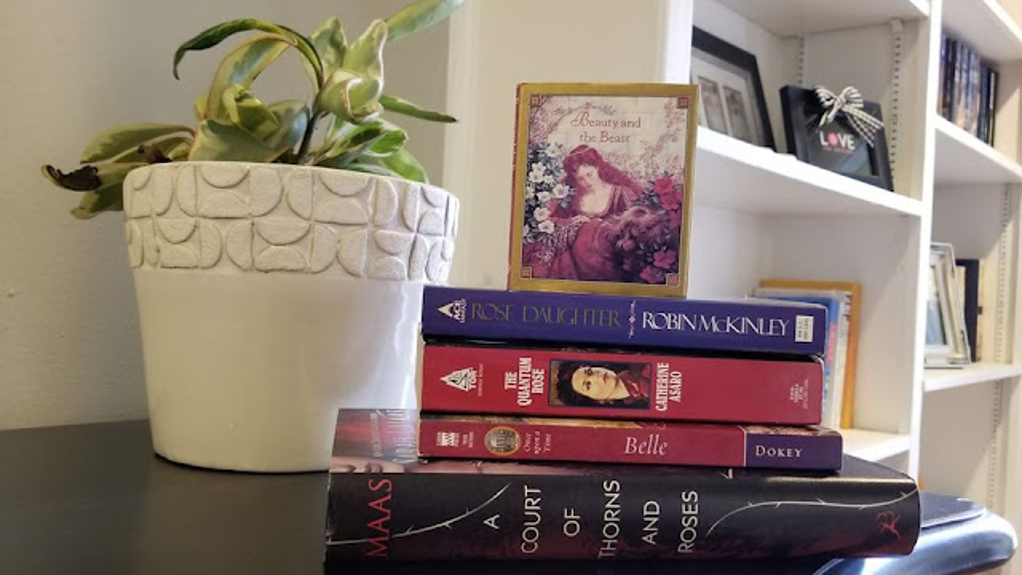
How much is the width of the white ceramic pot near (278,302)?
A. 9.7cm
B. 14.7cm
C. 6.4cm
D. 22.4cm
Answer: B
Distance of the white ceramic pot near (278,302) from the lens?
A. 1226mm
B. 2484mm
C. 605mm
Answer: C
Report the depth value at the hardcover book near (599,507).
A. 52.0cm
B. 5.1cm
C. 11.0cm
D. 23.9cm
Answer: A
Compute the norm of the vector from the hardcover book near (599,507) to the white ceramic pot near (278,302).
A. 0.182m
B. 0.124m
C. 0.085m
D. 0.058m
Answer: A
